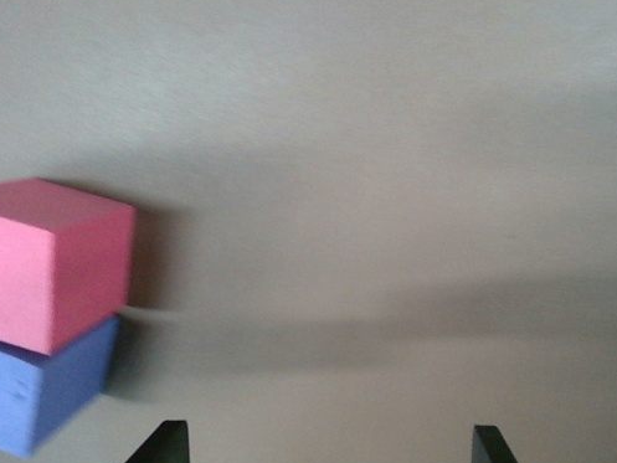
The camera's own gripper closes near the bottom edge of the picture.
The Euclidean distance from the gripper fingertips to the sky-blue block at pixel <19, 392> is 16.4 cm.
The alignment correction needed for the crimson foam cube at pixel <44, 246> in the gripper frame is 12.3 cm to the left and 6.8 cm up.
Along where the gripper points, the separation between its tips and the crimson foam cube at pixel <44, 246> is 4.2 cm.
